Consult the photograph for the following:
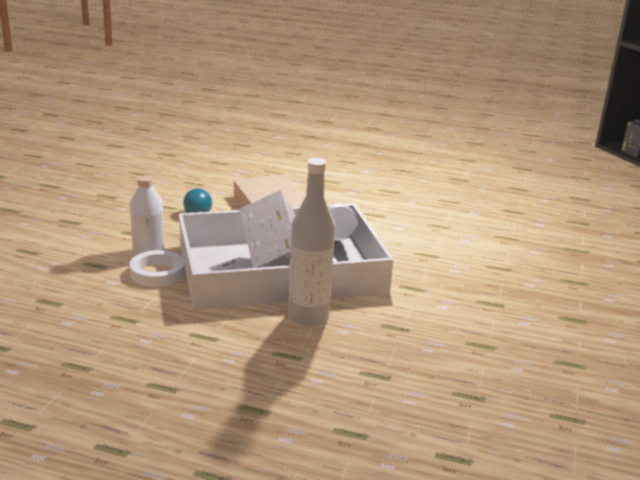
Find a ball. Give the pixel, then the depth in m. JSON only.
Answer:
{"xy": [197, 201], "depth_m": 1.790}

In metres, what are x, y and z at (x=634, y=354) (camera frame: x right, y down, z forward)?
(0.553, 0.202, 1.422)

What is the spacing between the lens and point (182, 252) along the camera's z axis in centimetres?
164.4

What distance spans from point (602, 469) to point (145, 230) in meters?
0.941

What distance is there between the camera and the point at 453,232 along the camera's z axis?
183.0 centimetres

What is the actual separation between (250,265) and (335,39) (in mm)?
2102

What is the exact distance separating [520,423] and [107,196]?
44.13 inches

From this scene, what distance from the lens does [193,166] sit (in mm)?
2107

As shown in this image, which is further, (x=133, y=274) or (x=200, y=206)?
(x=200, y=206)

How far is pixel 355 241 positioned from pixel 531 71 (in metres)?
1.750

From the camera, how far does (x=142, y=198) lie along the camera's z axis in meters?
1.583

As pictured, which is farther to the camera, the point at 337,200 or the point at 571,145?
the point at 571,145

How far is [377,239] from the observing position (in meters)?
1.608

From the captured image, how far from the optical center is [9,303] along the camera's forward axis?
4.811 feet

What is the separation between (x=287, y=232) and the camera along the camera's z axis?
1526 mm

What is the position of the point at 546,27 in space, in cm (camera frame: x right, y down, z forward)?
(111.8, -104.8, 398.5)

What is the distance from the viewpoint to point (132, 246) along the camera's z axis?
1.640 m
